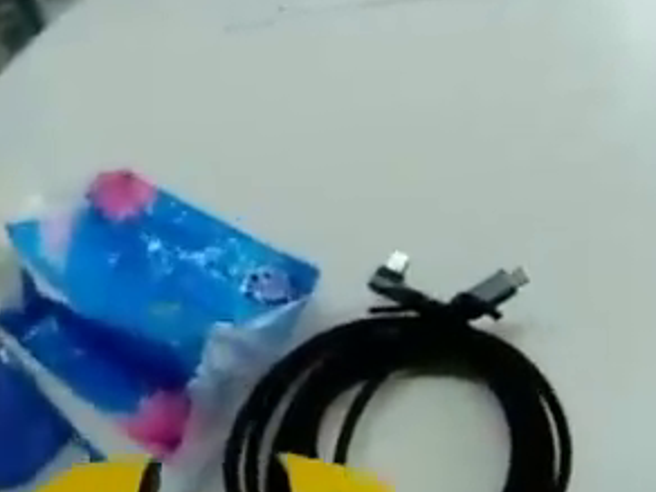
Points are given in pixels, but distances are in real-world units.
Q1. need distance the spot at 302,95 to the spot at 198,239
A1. 6.1 inches

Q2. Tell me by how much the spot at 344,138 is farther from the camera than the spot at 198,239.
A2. 2.9 inches

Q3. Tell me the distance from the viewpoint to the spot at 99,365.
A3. 6.7 inches

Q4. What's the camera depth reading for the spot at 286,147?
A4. 10.8 inches

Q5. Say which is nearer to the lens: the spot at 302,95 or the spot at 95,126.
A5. The spot at 302,95

